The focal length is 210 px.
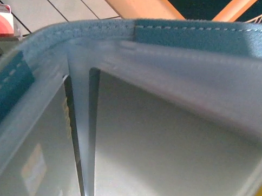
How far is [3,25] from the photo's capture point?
0.26 m

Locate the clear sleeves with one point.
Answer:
(180, 155)

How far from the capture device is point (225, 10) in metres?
0.54

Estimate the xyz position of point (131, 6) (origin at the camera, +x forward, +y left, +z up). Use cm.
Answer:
(64.1, -0.2, 27.0)

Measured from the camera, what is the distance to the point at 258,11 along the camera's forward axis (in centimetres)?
50.3

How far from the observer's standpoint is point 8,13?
264mm

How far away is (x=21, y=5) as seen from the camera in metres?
0.40

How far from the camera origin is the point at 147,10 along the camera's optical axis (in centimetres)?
62.3

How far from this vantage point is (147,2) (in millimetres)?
617

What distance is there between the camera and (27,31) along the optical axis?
0.37 metres

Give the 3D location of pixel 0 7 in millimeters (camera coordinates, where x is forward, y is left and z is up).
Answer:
(262, 151, 105)
